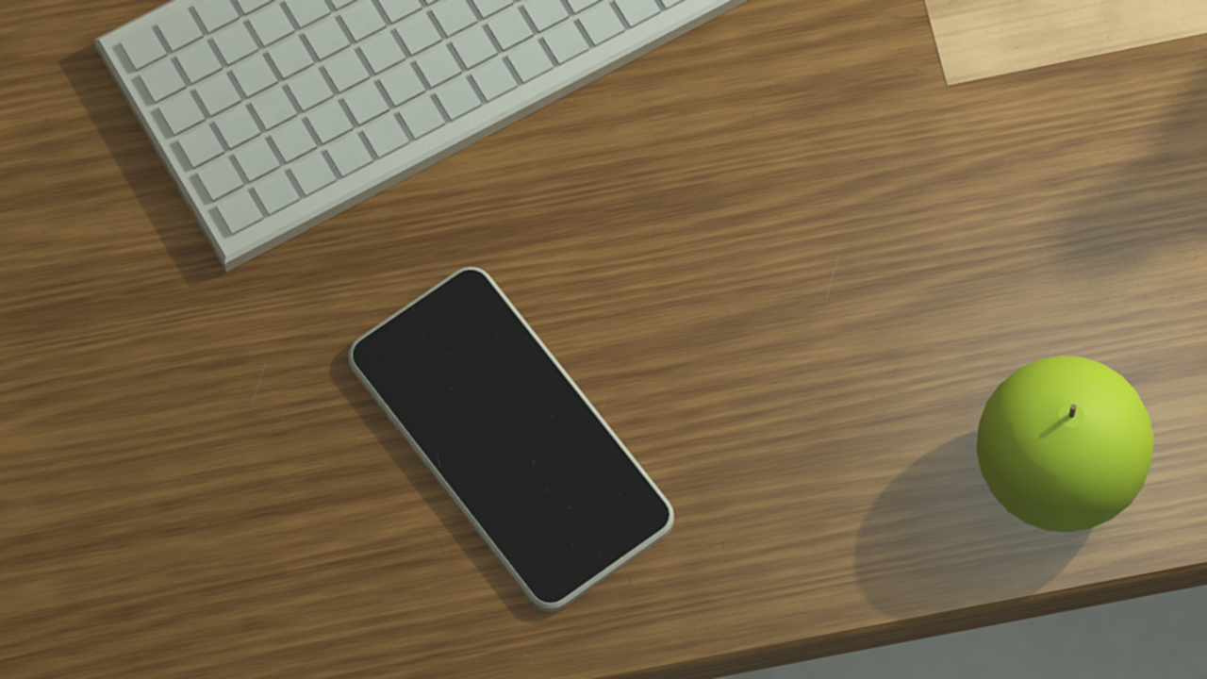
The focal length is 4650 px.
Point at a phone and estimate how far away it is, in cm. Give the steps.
Location: (511, 438)
Edges: (408, 305), (615, 572)
Size in pixels = sqrt((615 - 408)^2 + (572 - 305)^2) = 338 px
Actual size ≈ 15.8 cm
Depth = focal length * actual size / size in pixels = 4650 * 15.8 / 338 = 217.4 cm
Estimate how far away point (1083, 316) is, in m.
2.116
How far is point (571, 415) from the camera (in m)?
2.092
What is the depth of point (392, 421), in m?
2.094
